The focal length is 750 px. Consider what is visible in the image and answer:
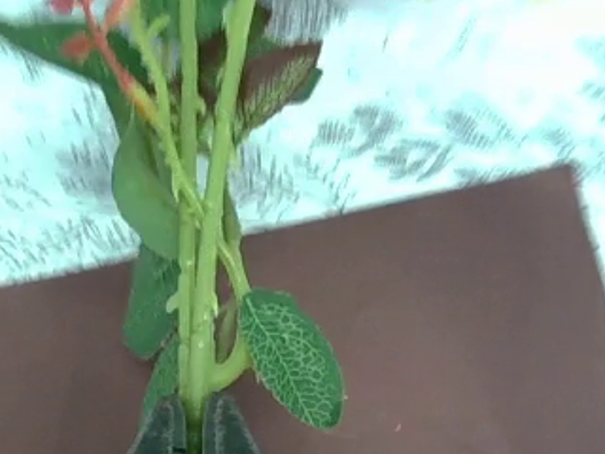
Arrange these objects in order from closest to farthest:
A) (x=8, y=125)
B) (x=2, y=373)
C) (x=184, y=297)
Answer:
(x=184, y=297), (x=2, y=373), (x=8, y=125)

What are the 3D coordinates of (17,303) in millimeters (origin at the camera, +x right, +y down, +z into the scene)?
(-97, 26, 244)

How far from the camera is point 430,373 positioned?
247mm

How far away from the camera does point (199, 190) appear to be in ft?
0.531

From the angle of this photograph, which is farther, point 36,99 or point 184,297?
point 36,99

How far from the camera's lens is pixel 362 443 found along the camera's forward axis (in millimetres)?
240

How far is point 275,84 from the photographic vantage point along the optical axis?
0.168 meters

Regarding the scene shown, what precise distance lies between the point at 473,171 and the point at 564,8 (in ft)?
0.229

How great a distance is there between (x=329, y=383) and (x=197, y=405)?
2.9 cm

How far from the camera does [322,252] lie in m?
0.256

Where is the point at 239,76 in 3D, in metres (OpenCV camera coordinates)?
(-0.014, -0.032, 0.163)

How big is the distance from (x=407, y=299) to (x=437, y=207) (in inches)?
1.34

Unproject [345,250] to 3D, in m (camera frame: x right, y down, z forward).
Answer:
(0.014, 0.008, 0.257)

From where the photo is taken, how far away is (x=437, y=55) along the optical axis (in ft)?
0.915

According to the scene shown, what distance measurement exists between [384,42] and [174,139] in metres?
0.139

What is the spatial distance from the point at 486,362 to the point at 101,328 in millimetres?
129

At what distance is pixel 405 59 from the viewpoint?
27.8cm

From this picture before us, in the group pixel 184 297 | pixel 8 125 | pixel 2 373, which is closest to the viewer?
pixel 184 297

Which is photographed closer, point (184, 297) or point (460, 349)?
point (184, 297)

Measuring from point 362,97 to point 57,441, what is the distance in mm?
158

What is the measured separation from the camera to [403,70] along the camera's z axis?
0.277m

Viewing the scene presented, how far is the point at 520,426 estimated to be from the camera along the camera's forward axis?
24.5 cm

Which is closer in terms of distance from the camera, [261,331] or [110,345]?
[261,331]
